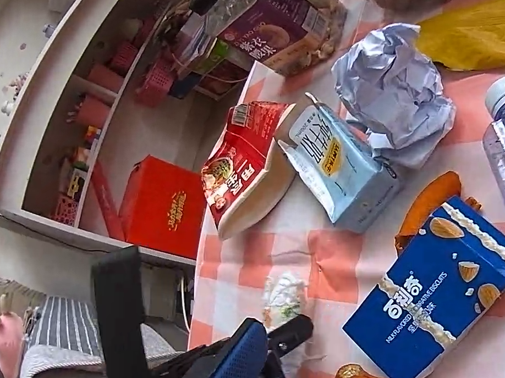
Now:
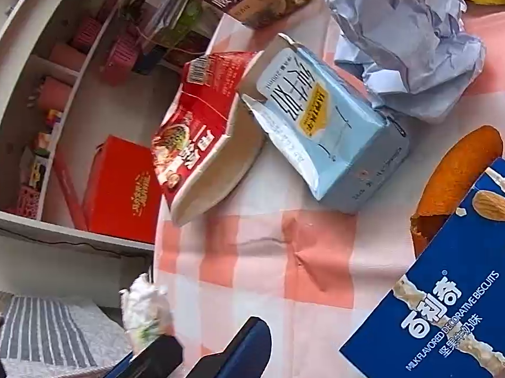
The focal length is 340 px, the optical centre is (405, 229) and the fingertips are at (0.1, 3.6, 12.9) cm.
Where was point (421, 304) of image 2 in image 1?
[396, 294]
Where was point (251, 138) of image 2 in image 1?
[284, 173]
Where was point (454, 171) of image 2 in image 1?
[424, 205]
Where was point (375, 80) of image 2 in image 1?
[372, 138]
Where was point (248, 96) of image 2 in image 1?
[282, 141]
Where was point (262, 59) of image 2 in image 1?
[293, 112]
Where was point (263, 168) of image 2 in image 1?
[293, 197]
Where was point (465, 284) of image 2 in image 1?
[424, 281]
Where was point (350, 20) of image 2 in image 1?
[350, 101]
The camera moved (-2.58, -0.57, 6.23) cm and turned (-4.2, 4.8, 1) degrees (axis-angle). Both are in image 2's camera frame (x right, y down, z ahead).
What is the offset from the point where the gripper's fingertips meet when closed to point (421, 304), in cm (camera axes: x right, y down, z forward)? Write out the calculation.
In image 1: (396, 294)
Lens distortion: small
Without the rotation = (396, 294) rotated by (4.2, -4.8, -1) degrees = (369, 269)
Parallax in x = 369 - 421 = -52 px
Pixels from centre = 369 - 405 = -36 px
Depth = (focal length · move right - pixels from centre · move ahead) / parallax = (340 · (-2.58) - (-36) · 6.23) / (-52) = (-877.2 - (-224.28)) / (-52) = -652.92 / (-52) = 12.6 cm
Right of the camera = (x - centre x) · depth / focal length = (421 - 405) · 12.6 / 340 = 0.6 cm
Down from the camera = (y - centre y) · depth / focal length = (304 - 229) · 12.6 / 340 = 2.8 cm
From the fingertips = (right, down, depth) - fingertips = (0.6, 2.8, 12.6) - (0.1, 3.6, 12.9) = (0.5, -0.8, -0.3) cm
Between the fingers? yes
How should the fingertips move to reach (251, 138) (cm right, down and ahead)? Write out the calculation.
In image 1: (284, 173)
Lens distortion: too large to triangulate
Depth ≈ 22.6 cm
Right of the camera ≈ -11.4 cm
Down from the camera ≈ -6.7 cm
From the fingertips = (right, down, depth) - fingertips = (-11.4, -6.7, 22.6) - (0.1, 3.6, 12.9) = (-11.5, -10.3, 9.7) cm
Between the fingers? no
